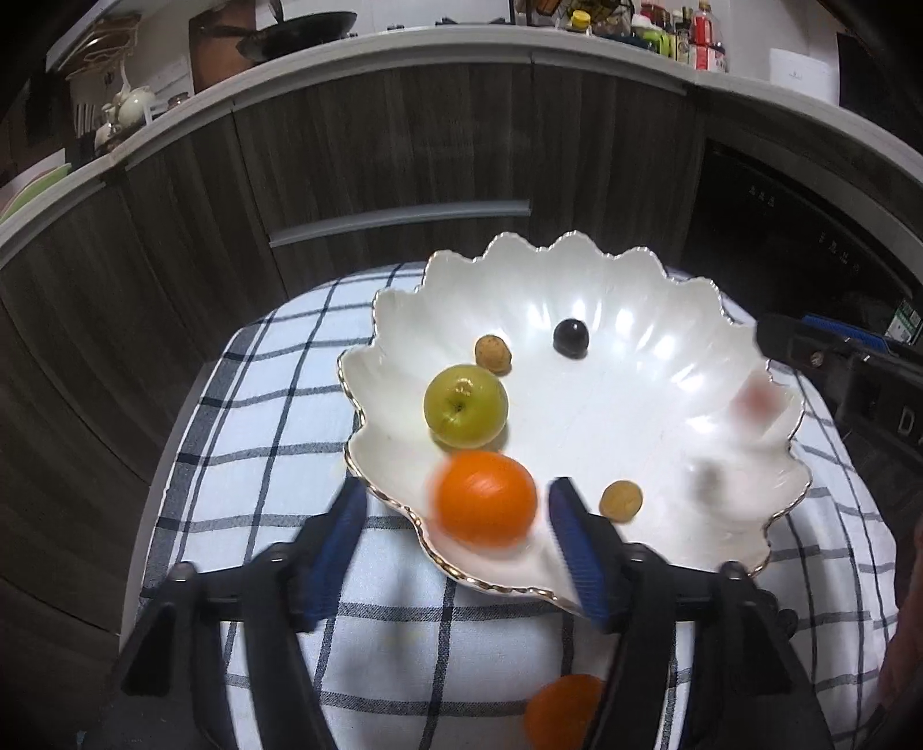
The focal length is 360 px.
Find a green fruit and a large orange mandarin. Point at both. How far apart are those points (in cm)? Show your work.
Green fruit: at (466, 404), depth ≈ 18.8 cm
Large orange mandarin: at (485, 501), depth ≈ 13.8 cm
Difference across the image ≈ 3.8 cm
Depth difference = 18.8 - 13.8 = 5.0 cm
Distance = √(difference across the image² + depth difference²) = √(3.8² + 5.0²) = 6.3 cm
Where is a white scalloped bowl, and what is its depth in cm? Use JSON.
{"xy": [639, 409], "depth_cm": 22.7}
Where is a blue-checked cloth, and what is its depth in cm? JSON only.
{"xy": [421, 660], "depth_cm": 13.9}
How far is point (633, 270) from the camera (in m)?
0.262
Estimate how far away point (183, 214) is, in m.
0.568
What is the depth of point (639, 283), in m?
0.261
